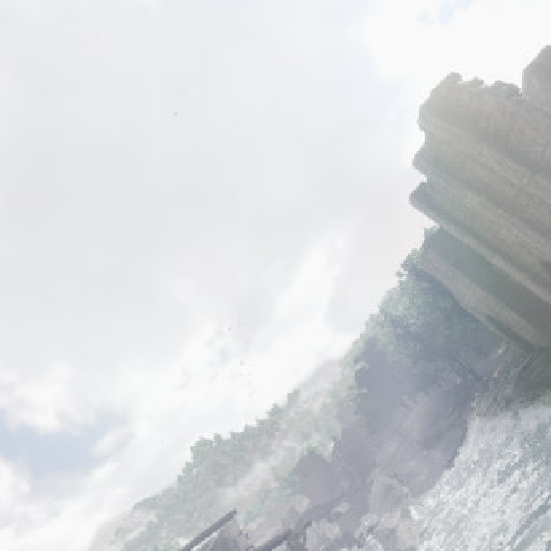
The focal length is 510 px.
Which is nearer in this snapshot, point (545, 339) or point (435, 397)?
point (545, 339)

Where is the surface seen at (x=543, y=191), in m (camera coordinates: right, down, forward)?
(10.94, -3.58, 21.13)

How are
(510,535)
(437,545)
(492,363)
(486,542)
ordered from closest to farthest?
(510,535) → (486,542) → (437,545) → (492,363)

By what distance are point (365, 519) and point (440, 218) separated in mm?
39755

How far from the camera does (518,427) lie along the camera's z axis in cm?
3408

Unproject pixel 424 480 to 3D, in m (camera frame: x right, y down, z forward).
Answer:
(14.86, 20.14, 54.43)

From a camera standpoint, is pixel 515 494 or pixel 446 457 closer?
pixel 515 494

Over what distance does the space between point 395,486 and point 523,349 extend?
22.0 meters

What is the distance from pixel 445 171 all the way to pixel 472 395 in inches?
1295

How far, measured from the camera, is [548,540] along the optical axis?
20.4 meters

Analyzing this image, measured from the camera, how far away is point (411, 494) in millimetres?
52230

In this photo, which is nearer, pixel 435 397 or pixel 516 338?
pixel 516 338

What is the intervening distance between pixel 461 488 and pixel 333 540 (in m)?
48.3

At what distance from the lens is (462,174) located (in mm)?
25476

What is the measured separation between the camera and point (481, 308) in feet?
124

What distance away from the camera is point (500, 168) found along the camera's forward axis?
71.9 ft

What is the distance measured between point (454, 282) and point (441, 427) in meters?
24.2

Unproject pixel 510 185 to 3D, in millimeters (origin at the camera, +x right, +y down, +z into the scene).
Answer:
(10576, -4235, 23245)

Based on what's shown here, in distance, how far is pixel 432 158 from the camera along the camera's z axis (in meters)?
26.4

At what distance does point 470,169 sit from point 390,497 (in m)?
38.0

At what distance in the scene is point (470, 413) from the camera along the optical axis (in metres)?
51.2

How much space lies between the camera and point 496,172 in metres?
23.2

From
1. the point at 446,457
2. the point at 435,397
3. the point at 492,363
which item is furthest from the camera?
the point at 435,397
